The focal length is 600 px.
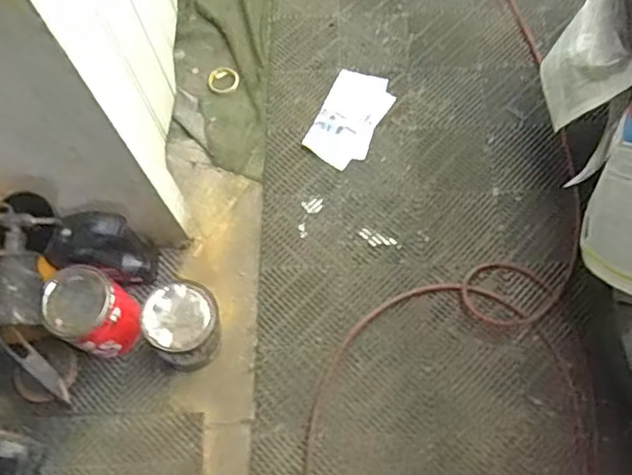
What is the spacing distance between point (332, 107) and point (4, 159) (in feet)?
2.80

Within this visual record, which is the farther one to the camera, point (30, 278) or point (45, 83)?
point (30, 278)

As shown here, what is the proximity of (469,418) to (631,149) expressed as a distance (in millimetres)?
667

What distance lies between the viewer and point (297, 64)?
1740mm

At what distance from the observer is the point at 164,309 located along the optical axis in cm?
127.3

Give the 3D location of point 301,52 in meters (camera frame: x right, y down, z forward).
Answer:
(-0.043, -0.537, 1.760)

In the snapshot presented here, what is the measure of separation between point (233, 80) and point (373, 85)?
402 millimetres

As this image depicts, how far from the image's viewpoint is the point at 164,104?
156.5cm

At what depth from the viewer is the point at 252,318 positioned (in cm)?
148.3

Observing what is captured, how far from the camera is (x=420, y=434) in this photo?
1.34m

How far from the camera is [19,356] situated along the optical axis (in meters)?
1.33

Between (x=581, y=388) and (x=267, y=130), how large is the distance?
101.3cm

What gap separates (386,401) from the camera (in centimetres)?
137.6

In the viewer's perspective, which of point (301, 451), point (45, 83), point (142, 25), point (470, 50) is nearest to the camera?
point (45, 83)

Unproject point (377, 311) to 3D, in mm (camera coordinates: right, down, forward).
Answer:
(146, 177, 1446)

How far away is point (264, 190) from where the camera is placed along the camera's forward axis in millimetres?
1602

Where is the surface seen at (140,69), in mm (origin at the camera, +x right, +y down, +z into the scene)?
(-420, -402, 1446)

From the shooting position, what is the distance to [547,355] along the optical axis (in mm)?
1380

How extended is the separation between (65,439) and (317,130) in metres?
0.98

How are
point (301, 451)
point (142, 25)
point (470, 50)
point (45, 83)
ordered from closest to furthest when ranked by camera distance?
point (45, 83) → point (301, 451) → point (142, 25) → point (470, 50)

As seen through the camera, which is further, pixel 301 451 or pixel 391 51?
pixel 391 51

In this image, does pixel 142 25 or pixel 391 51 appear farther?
pixel 391 51

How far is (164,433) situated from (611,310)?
41.37 inches
